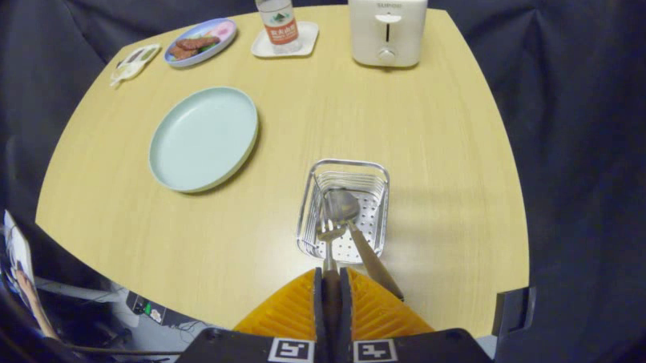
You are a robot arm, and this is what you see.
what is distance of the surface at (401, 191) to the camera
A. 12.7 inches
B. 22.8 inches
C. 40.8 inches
A
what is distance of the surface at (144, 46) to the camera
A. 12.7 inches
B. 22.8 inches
B
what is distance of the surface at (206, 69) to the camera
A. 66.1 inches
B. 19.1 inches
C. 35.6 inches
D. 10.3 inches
B
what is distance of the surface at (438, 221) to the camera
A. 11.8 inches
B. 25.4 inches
A
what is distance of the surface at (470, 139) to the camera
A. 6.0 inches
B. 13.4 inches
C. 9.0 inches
B
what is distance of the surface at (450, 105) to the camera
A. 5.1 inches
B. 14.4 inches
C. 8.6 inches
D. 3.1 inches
B
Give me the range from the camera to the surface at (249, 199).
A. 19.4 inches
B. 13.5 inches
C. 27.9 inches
B
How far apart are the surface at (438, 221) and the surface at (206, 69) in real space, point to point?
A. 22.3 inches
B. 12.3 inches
A
